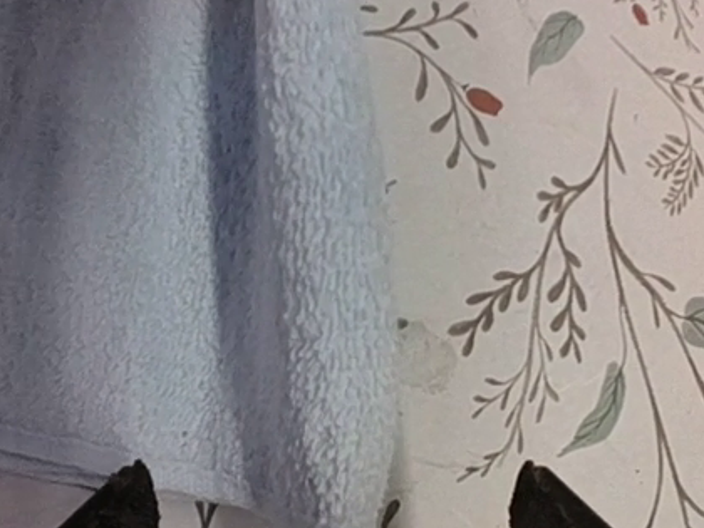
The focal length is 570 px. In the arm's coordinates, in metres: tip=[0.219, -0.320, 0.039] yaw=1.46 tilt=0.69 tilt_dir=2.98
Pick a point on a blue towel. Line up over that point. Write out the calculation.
Blue towel: pixel (94, 243)
Where the gripper would land: (334, 495)
Error right in the picture ≈ -0.061 m
Error up in the picture ≈ 0.054 m
Picture right, in the arm's axes = (cos(yaw), sin(yaw)) = (cos(1.46), sin(1.46)) = (0.111, 0.994)
Picture up, in the arm's axes = (-sin(yaw), cos(yaw)) = (-0.994, 0.111)
Move = error right × picture right + error up × picture up = -0.061 × (0.111, 0.994) + 0.054 × (-0.994, 0.111) = (-0.060, -0.055) m
Target = tip + move = (0.219, -0.320) + (-0.060, -0.055) = (0.159, -0.375) m
Distance to move = √((-0.060)² + (-0.055)²) = 0.081 m
Lined up already (within 0.02 m)? 0.081 ≥ 0.02, so no
